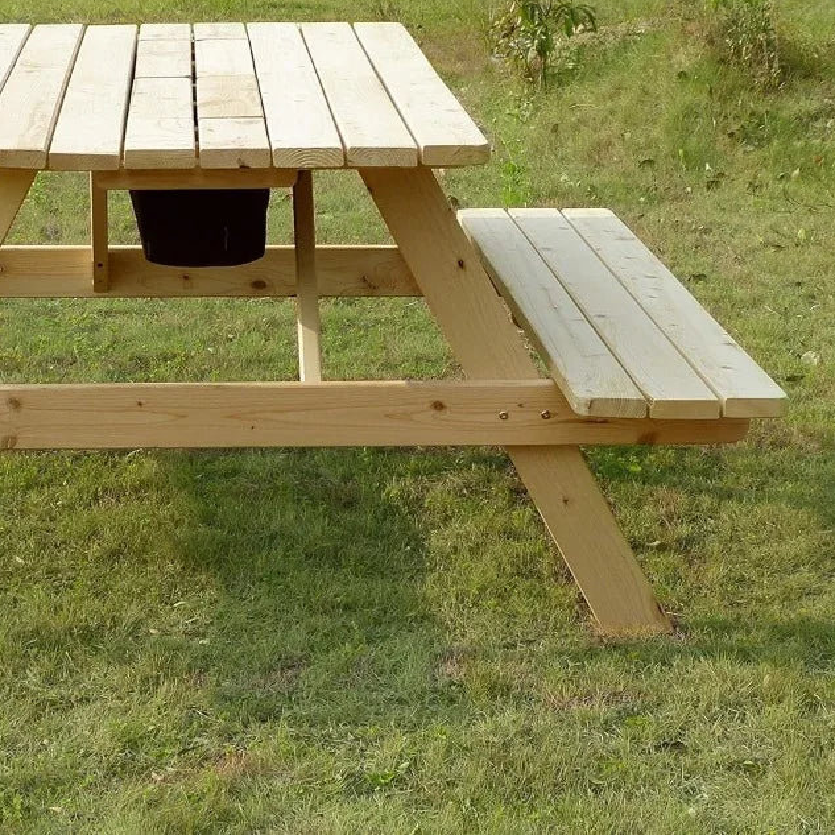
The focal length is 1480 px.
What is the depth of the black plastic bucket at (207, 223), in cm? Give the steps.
Edge pixels: (137, 229), (267, 228)
True span ≈ 28.6 cm
Span in the image = √((267 − 137)² + (229 − 228)²) = 130 px
Depth = focal length × true span / span in the image = 1480 × 28.6 / 130 = 325.6 cm
